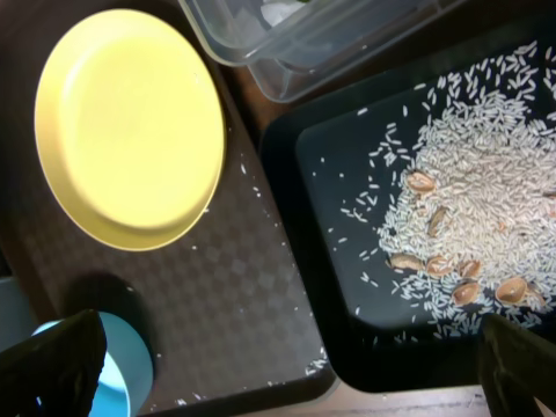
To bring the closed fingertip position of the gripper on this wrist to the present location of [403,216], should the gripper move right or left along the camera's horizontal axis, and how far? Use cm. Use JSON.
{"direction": "right", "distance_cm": 8.1}

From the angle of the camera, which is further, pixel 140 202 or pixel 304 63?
pixel 140 202

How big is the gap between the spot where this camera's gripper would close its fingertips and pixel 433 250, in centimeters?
17.8

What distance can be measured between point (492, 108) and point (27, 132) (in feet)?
1.281

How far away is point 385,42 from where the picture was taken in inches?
9.09

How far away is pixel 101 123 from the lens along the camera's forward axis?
320mm

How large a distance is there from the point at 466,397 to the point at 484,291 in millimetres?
79

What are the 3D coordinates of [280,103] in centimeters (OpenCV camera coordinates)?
(0.2, -7.4, 26.6)

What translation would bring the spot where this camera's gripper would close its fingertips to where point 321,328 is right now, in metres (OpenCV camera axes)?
(0.029, 0.050, 0.169)

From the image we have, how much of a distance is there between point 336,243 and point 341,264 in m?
0.016

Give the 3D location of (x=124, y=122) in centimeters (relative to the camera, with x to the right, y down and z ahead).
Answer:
(-12.6, -7.1, 31.1)

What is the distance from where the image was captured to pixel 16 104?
35.6 cm

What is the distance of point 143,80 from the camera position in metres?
0.297

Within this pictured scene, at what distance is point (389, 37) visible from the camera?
229 mm

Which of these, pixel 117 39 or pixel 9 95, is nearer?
pixel 117 39

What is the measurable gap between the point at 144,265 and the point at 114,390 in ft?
0.474

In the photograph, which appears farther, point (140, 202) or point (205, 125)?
point (140, 202)

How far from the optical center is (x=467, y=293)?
0.787 ft

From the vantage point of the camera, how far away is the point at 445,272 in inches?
9.57

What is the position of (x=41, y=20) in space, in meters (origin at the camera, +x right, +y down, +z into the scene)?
(-0.207, -0.164, 0.328)

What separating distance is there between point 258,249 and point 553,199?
194 mm

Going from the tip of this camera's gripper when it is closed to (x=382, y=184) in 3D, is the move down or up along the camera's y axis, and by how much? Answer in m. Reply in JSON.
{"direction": "up", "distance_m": 0.050}

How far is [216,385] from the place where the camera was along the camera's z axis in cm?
33.1

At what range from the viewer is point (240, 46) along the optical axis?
0.184 m

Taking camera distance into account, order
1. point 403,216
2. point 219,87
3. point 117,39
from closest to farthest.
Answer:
point 403,216 → point 219,87 → point 117,39

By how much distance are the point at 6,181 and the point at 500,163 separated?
435 millimetres

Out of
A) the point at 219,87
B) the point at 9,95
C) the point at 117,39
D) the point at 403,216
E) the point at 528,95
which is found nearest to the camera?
the point at 528,95
